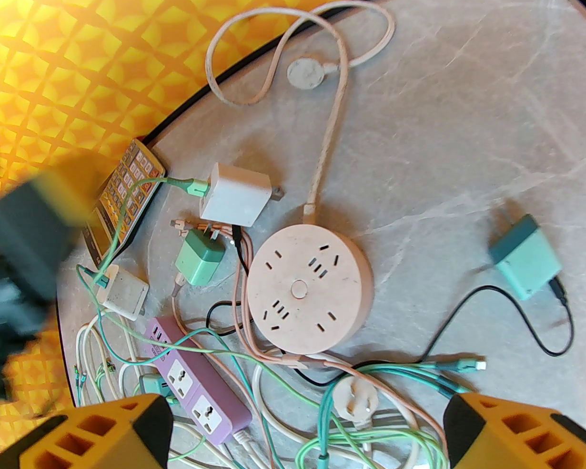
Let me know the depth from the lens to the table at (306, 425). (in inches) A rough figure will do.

10 inches

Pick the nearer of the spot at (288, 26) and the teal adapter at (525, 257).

the teal adapter at (525, 257)

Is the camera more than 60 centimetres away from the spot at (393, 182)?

no

